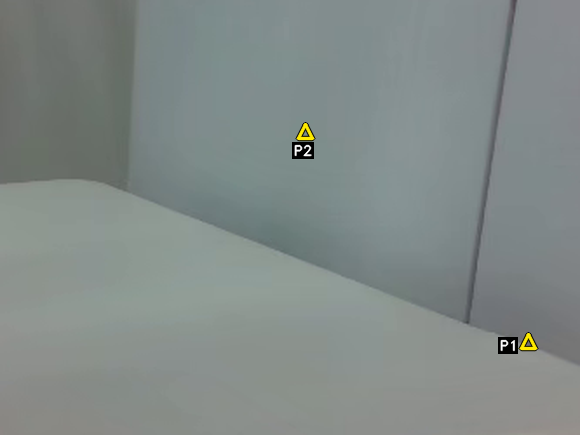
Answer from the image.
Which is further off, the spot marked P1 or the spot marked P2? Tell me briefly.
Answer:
Probably the spot marked P2.
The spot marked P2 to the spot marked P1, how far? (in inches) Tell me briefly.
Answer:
Straight line: 8.5 in.
